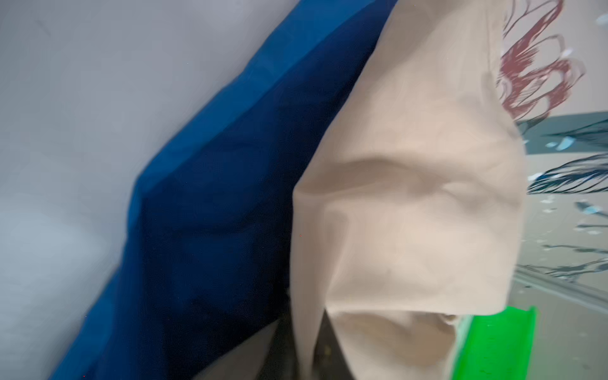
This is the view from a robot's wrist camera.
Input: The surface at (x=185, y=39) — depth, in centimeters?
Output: It's about 10.7 cm away.
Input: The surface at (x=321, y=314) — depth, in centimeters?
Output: I'd say 8.0 cm.
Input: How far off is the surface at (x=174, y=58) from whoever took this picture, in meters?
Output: About 0.105 m from the camera.
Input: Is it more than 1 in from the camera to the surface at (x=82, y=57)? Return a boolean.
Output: true
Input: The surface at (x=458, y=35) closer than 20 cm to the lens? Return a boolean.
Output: true
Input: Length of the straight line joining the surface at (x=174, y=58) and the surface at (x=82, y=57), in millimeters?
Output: It comes to 34 mm.
